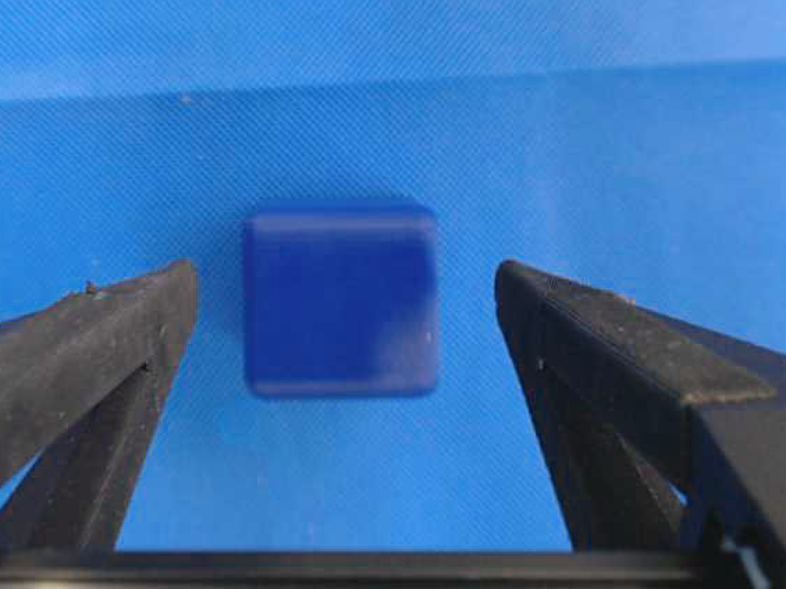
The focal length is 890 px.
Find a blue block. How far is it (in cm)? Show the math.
Pixel: (342, 301)
Opposite edges: (244, 301), (439, 298)
Apparent span = sqrt((439 - 244)^2 + (301 - 298)^2) = 195 px
True span: about 4.0 cm
Distance = focal length * true span / apparent span = 890 * 4.0 / 195 = 18.3 cm
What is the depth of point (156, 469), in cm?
22.6
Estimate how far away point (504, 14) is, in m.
0.22
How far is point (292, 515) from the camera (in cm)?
22.8
